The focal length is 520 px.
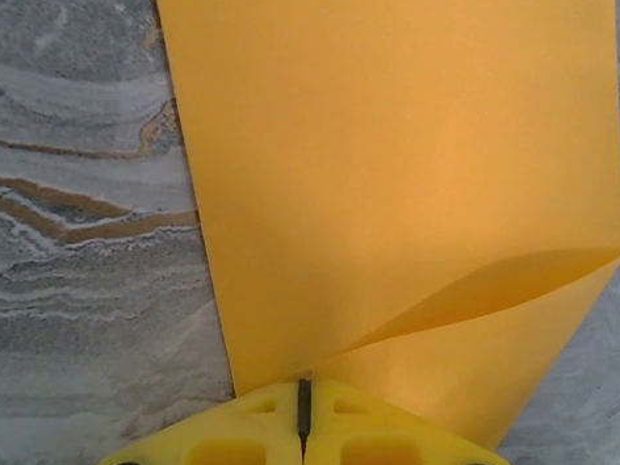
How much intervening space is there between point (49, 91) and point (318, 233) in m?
0.045

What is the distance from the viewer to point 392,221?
94 mm

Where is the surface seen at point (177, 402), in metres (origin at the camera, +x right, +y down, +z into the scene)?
(-0.021, 0.027, 0.082)

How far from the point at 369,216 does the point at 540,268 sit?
0.055 m

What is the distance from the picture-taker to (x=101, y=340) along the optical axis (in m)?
0.074

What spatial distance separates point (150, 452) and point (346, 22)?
68mm

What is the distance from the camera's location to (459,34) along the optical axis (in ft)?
0.304

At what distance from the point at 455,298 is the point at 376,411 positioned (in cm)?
3.9

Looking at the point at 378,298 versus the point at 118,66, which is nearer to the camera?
the point at 118,66

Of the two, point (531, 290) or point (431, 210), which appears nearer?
point (431, 210)

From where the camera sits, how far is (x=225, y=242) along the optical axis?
79 mm

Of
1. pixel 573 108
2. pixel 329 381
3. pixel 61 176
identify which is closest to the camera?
pixel 61 176

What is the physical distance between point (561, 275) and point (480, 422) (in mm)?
41

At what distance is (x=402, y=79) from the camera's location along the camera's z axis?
88mm

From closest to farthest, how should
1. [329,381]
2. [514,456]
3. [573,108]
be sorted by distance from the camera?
1. [329,381]
2. [573,108]
3. [514,456]

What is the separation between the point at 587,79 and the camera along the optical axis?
115 mm

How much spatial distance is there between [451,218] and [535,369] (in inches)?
2.16

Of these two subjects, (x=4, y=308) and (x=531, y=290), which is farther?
(x=531, y=290)

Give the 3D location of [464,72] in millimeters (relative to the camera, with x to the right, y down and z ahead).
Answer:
(29, -30, 96)

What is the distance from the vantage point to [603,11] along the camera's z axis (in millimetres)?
111

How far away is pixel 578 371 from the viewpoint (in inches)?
5.54

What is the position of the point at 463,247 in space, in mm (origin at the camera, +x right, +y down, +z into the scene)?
(31, 3, 106)

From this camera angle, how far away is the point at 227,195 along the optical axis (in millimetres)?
77
